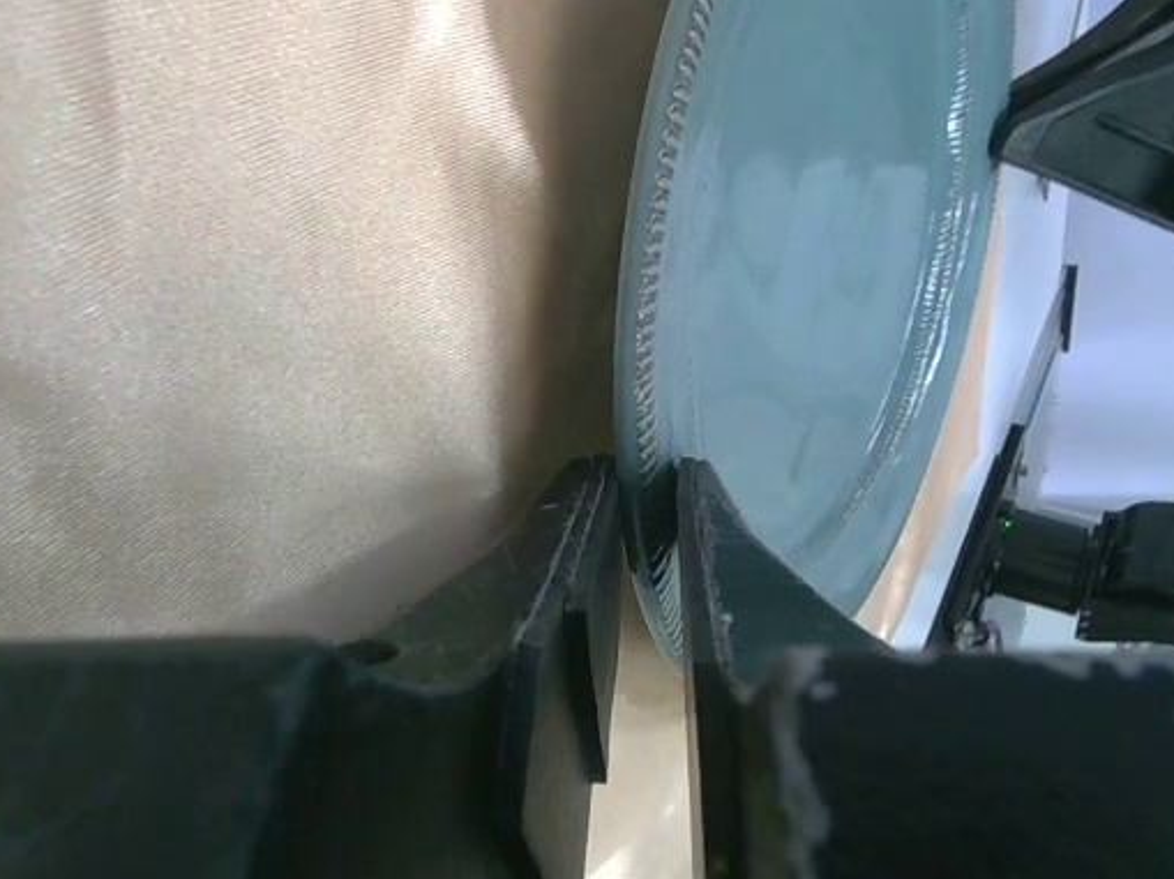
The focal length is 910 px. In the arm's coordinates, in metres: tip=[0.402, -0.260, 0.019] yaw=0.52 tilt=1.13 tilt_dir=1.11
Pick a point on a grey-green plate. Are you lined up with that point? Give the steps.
Grey-green plate: pixel (815, 178)
Where the gripper would land if lowered straight down: (655, 469)
Gap right in the image ≈ 0.087 m
Gap up in the image ≈ 0.035 m
Image right, in the arm's axes = (cos(yaw), sin(yaw)) = (cos(0.52), sin(0.52)) = (0.868, 0.497)
Image up, in the arm's axes = (-sin(yaw), cos(yaw)) = (-0.497, 0.868)
Move = gap right · image right + gap up · image up = 0.087 · (0.868, 0.497) + 0.035 · (-0.497, 0.868) = (0.058, 0.074) m
New position = tip + move = (0.402, -0.260) + (0.058, 0.074) = (0.460, -0.186) m
Distance to move = √(0.058² + 0.074²) = 0.094 m
Lined up (within 0.02 m)? 0.094 ≥ 0.02, so no
